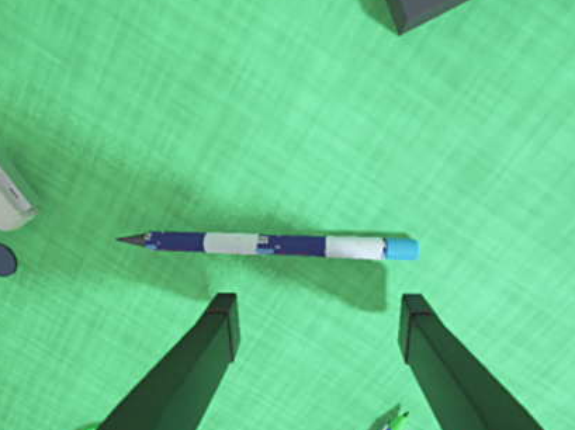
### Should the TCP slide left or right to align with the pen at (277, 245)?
left

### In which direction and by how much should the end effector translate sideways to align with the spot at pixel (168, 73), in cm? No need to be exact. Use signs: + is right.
-7

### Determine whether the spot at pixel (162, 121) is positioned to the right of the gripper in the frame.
No

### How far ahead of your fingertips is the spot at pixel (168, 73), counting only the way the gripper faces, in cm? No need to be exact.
3

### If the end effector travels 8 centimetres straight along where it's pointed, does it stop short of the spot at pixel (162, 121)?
No

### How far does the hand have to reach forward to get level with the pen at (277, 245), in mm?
16

